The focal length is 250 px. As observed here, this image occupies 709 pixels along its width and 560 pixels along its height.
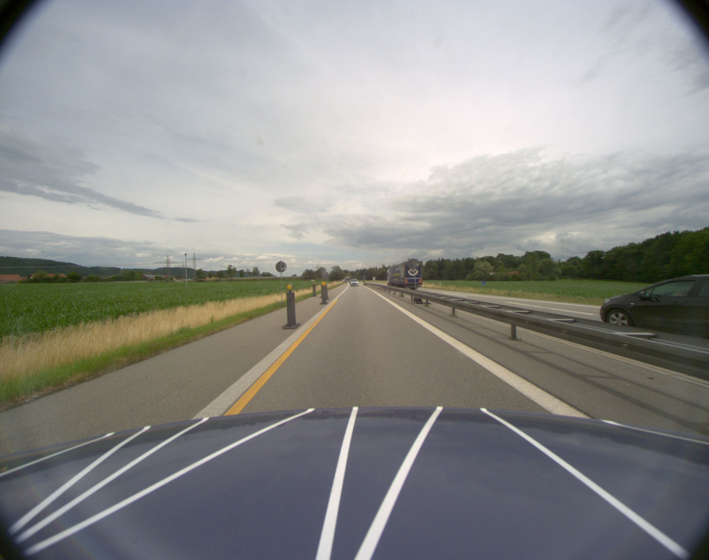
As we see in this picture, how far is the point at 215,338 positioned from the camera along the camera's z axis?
763 cm

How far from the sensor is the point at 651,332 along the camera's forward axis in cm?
768

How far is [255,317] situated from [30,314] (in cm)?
2300

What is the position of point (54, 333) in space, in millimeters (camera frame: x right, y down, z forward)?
(-16957, 2829, 14007)

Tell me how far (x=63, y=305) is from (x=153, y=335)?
25.3 m

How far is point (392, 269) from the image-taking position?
45581 millimetres

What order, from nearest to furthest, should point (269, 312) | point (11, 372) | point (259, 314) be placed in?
point (11, 372), point (259, 314), point (269, 312)

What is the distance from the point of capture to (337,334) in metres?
7.66

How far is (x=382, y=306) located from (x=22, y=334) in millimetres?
19300

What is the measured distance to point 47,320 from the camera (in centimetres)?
1792

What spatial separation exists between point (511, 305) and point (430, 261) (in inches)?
702

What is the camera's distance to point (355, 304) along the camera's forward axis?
16655 millimetres

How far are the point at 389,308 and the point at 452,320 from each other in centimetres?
410

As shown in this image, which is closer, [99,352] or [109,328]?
[99,352]

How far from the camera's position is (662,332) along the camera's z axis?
7.59 m

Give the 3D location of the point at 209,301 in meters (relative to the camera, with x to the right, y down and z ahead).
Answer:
(-17.15, 2.22, 29.25)

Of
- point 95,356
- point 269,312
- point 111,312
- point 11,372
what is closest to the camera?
point 11,372

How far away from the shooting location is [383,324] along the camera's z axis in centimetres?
907

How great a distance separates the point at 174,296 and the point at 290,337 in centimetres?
3903

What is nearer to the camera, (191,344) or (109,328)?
(191,344)

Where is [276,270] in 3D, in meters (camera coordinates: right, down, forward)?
(-5.32, -0.86, 16.60)

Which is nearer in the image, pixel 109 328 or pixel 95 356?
pixel 95 356

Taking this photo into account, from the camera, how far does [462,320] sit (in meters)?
10.3
